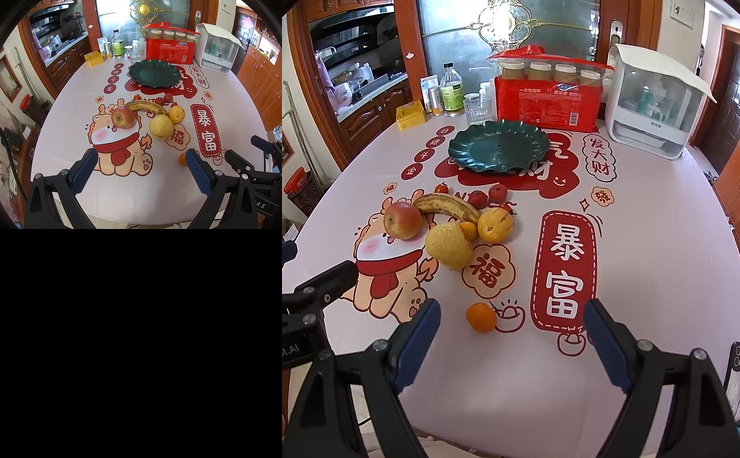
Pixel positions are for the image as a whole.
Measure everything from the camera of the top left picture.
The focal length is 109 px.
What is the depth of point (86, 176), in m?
0.08
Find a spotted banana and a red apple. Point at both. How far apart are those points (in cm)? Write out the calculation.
Spotted banana: at (146, 106), depth ≈ 34.0 cm
Red apple: at (123, 117), depth ≈ 29.2 cm
Difference in the image plane ≈ 7.5 cm
Depth difference = 34.0 - 29.2 = 4.8 cm
Distance = √(difference in the image plane² + depth difference²) = √(7.5² + 4.8²) = 8.9 cm
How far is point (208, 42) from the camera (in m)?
0.40
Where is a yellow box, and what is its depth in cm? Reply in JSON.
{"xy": [93, 59], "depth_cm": 54.1}
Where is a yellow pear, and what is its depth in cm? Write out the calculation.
Location: (161, 127)
Edge pixels: (152, 135), (171, 120)
Span in the image = √((171 - 152)² + (135 - 120)²) = 24 px
Actual span ≈ 6.0 cm
Depth = focal length · actual span / span in the image = 109 · 6.0 / 24 = 27.2 cm
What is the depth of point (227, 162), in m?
0.10
